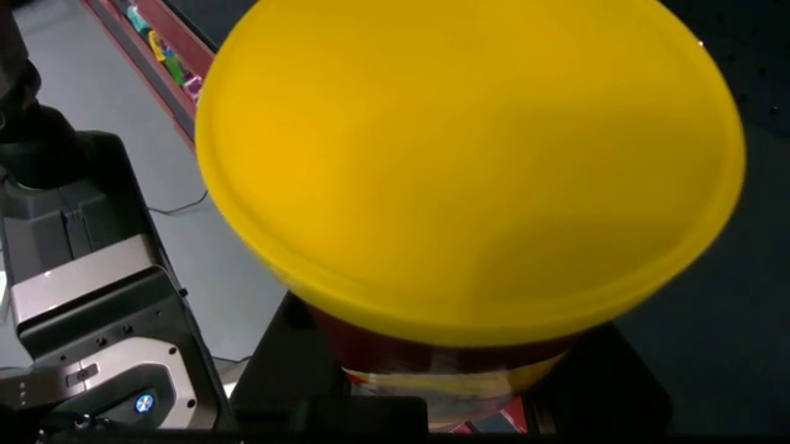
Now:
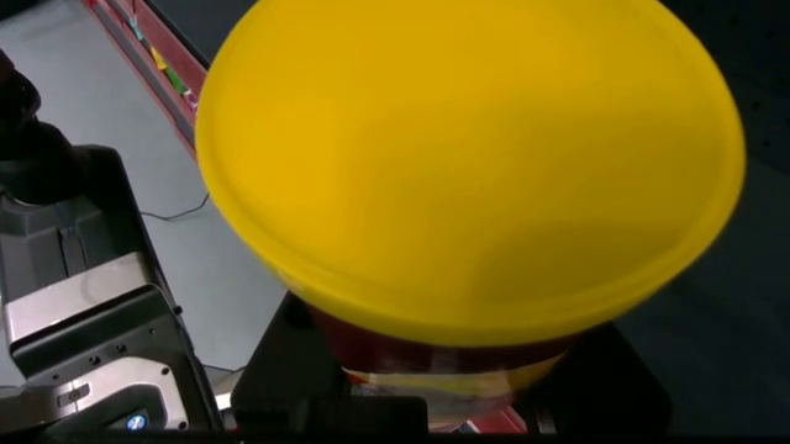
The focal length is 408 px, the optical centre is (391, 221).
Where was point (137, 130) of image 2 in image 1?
[136, 124]
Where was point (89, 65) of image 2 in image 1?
[86, 60]
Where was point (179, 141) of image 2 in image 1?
[178, 135]
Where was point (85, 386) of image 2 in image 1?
[93, 366]
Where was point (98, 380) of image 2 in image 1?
[105, 360]
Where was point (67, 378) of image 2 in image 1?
[74, 358]
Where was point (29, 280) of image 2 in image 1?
[33, 263]
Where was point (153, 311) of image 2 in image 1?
[159, 293]
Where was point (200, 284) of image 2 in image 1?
[201, 276]
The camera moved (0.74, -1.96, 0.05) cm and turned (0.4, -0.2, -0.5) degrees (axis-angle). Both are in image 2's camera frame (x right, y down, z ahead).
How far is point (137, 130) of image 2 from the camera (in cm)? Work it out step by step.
Same point in image 1: (136, 124)
Lens distortion: small
Without the rotation = (136, 124) rotated by (-0.4, 0.2, 0.5) degrees = (139, 125)
Shift in y = 125 - 130 = -5 px, too small to triangulate
Estimated depth ≈ 158.3 cm
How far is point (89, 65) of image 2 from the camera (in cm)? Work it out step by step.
Same point in image 1: (86, 60)
Lens distortion: small
Without the rotation = (86, 60) rotated by (-0.4, 0.2, 0.5) degrees = (90, 61)
Shift in y = 61 - 65 = -4 px, too small to triangulate
Estimated depth ≈ 179.9 cm
